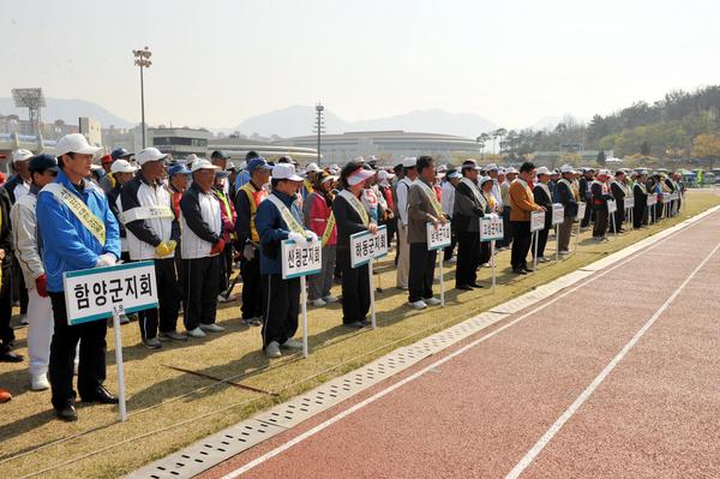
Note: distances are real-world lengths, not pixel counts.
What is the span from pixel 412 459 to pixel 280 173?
3725 mm

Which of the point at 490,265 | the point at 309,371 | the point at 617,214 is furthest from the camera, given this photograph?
the point at 617,214

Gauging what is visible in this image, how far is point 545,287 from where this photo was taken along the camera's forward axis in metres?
11.4

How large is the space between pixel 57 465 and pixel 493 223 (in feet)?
26.8

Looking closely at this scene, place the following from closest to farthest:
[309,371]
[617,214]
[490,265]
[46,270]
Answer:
[46,270]
[309,371]
[490,265]
[617,214]

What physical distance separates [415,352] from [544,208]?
7.07 m

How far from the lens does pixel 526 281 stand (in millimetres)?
12008

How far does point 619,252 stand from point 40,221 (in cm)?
1487

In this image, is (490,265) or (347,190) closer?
(347,190)

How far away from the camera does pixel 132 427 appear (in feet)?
16.4

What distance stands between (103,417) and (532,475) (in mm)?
3580

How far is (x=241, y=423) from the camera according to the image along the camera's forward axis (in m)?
5.14

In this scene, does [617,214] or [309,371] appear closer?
[309,371]

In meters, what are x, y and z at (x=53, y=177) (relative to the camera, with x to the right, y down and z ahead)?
(-3.03, -0.62, 5.95)

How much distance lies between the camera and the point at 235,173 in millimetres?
14109

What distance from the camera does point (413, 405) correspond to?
558cm

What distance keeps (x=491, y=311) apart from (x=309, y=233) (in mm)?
3726

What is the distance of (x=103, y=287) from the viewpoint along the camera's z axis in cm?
502

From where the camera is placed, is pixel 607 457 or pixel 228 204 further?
pixel 228 204

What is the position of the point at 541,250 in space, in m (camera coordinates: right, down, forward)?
(4.52, 0.27, 14.96)

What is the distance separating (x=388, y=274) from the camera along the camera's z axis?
1284 centimetres

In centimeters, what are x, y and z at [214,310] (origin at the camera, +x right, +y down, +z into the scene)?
(-198, 96, 816)

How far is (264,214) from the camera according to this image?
22.8 feet
